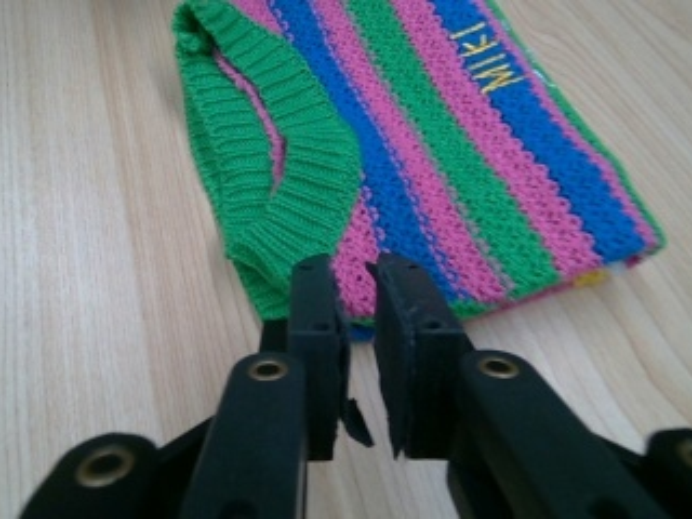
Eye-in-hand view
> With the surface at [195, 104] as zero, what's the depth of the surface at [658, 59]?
~0.069m.
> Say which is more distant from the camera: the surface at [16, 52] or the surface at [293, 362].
The surface at [16, 52].
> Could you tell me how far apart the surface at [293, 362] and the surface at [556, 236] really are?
~0.110m.
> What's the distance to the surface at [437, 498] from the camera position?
~0.127m.
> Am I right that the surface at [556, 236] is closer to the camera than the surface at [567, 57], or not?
Yep.
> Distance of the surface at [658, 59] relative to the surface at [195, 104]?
~0.218m.
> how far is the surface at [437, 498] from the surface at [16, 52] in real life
~0.213m.
